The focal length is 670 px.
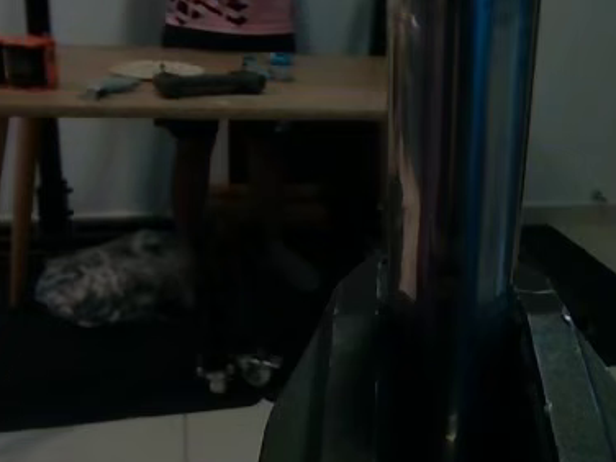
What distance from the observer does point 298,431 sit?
0.238 feet

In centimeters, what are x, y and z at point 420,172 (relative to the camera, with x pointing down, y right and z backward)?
(-0.6, 1.2, -7.2)

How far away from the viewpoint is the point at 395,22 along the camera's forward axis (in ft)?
0.231

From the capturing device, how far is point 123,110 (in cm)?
105.8

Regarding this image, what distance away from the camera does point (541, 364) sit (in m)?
0.074

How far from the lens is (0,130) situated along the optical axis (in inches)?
46.92

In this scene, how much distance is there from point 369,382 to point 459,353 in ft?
0.038

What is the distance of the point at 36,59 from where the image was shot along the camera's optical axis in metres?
1.117

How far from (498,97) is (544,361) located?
3.1 cm

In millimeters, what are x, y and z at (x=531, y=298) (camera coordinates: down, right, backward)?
(9, 28, -80)

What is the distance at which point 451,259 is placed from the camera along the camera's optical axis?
0.074m

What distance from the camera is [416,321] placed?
79 millimetres

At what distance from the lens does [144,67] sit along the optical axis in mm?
1274

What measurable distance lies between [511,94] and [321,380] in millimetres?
38

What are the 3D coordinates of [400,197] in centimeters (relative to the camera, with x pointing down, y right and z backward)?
(-0.4, 1.1, -7.6)

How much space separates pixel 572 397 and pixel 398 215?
0.028 meters
